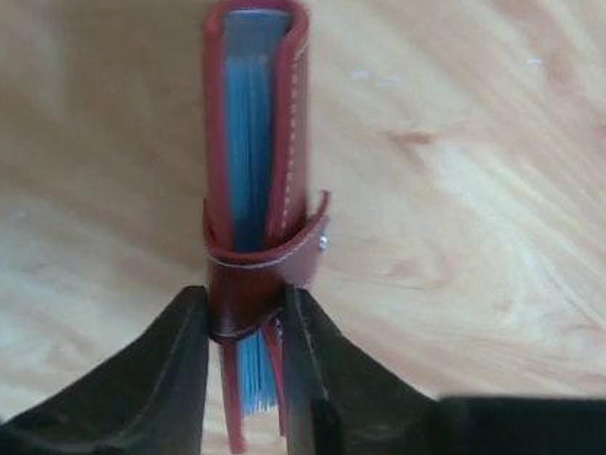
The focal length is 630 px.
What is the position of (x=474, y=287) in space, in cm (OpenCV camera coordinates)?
(7.5, 2.7, 28.6)

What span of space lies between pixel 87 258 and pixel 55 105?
0.156ft

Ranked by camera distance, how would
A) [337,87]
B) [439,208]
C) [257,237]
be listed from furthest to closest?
1. [439,208]
2. [337,87]
3. [257,237]

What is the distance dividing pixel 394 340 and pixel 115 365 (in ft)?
0.629

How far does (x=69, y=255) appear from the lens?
0.183 meters

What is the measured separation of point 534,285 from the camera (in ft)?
1.011

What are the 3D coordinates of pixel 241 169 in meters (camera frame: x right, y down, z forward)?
(-0.014, -0.013, 0.144)

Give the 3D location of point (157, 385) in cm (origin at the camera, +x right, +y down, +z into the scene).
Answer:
(-2.1, 2.2, 8.6)

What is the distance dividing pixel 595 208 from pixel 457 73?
12.0 cm

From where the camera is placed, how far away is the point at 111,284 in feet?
0.635

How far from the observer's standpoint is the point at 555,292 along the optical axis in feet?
1.049

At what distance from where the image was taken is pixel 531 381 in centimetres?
34.0

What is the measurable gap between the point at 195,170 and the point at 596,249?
0.222 meters

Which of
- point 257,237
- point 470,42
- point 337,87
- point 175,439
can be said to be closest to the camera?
point 175,439

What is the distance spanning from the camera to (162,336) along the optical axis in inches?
4.26

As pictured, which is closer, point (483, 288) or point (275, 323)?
point (275, 323)

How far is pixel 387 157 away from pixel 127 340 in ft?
0.371

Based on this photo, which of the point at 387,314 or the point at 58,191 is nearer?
the point at 58,191

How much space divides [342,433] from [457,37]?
192 millimetres

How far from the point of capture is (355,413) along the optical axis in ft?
0.246

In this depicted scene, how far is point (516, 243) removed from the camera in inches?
11.39

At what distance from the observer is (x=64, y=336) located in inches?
7.54

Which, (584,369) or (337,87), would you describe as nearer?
(337,87)
